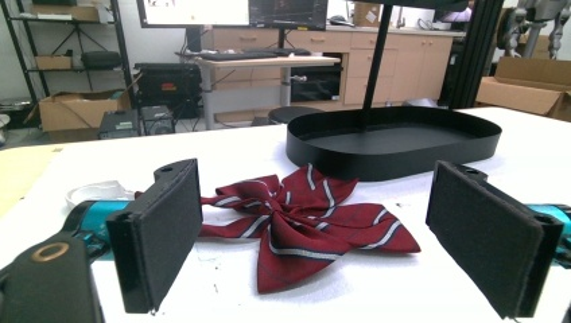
In this photo, of the point at (x=136, y=59) and the point at (x=31, y=218), the more distant one is the point at (x=136, y=59).
In this photo, of the point at (x=555, y=18) and the point at (x=142, y=24), the more distant one is the point at (x=555, y=18).
In this photo, of the point at (x=132, y=63) and the point at (x=92, y=132), the more distant one is the point at (x=132, y=63).
The straight-line distance between the point at (x=193, y=50) and the point at (x=132, y=63) is one hundred forty-three centimetres.
From the lens, the point at (x=193, y=50) is about one hundred sixty-seven centimetres away.
distance from the point at (x=136, y=59) to the point at (x=92, y=132) is roughly ninety-six centimetres
distance from the point at (x=31, y=218) to the point at (x=142, y=24) is roughly one hundred forty-seven centimetres
